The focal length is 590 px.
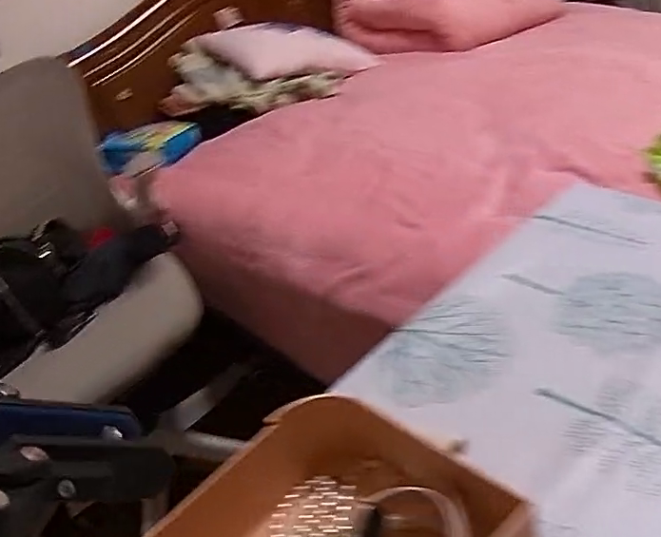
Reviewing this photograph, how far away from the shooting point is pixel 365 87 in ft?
4.852

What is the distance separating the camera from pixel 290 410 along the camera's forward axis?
275 mm

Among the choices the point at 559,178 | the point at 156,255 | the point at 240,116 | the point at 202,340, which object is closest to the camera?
the point at 559,178

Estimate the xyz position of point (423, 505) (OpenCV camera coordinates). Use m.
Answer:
(0.041, 0.103, 0.237)

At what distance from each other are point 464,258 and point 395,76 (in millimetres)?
982

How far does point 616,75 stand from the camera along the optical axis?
3.716ft

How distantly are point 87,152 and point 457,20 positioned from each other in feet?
3.660

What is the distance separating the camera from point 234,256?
995 mm

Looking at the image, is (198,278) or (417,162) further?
(198,278)

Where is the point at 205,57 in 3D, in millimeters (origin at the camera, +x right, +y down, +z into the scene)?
(-386, -679, 1721)

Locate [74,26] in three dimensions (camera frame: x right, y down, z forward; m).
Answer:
(-0.780, -0.804, 1.587)

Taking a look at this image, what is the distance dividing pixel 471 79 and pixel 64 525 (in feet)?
4.749

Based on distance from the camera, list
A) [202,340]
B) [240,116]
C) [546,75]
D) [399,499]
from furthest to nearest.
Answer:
[240,116] → [202,340] → [546,75] → [399,499]

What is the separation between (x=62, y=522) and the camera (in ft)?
4.050

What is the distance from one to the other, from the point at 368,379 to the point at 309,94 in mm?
1322

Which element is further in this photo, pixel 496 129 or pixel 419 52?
pixel 419 52

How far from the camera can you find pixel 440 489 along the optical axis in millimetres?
232

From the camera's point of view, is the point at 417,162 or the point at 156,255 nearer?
the point at 417,162

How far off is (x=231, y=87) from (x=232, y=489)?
4.851ft

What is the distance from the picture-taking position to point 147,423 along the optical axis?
1211 mm

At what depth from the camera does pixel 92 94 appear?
1605mm

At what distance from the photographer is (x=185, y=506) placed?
25.1cm

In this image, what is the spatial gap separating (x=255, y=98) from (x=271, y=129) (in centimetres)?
21.2
